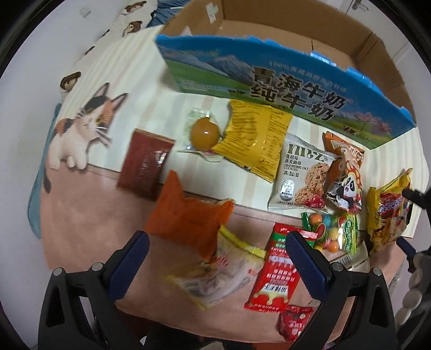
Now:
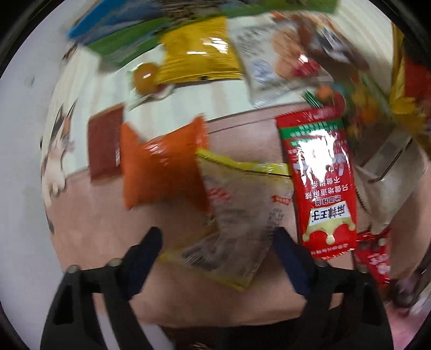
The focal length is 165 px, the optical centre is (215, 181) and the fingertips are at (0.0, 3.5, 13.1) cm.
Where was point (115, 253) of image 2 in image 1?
[110, 248]
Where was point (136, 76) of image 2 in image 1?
[196, 124]
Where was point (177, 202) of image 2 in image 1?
[186, 244]
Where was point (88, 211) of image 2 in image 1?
[101, 205]
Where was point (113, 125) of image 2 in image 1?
[157, 155]
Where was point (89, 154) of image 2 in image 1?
[124, 164]
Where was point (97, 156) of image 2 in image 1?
[132, 172]
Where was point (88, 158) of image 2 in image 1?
[122, 167]
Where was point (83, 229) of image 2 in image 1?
[89, 215]
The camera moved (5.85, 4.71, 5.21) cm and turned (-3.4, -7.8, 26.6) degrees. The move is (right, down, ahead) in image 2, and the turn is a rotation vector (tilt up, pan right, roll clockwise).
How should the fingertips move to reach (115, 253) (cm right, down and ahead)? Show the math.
In image 1: (110, 248)
Lens distortion: too large to triangulate
Estimated depth ≈ 16.1 cm
Right of the camera ≈ -12.2 cm
Down from the camera ≈ 8.7 cm
From the fingertips = (right, down, depth) - fingertips = (-12.2, 8.7, 16.1) - (0.0, 3.5, 13.1) = (-12.2, 5.2, 3.0) cm
Between the fingers? no
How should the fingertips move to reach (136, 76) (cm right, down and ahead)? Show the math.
In image 1: (196, 124)
Lens distortion: too large to triangulate
Estimated depth ≈ 13.9 cm
Right of the camera ≈ -8.7 cm
Down from the camera ≈ -11.5 cm
From the fingertips = (right, down, depth) - fingertips = (-8.7, -11.5, 13.9) - (0.0, 3.5, 13.1) = (-8.7, -15.0, 0.8) cm
Between the fingers? no
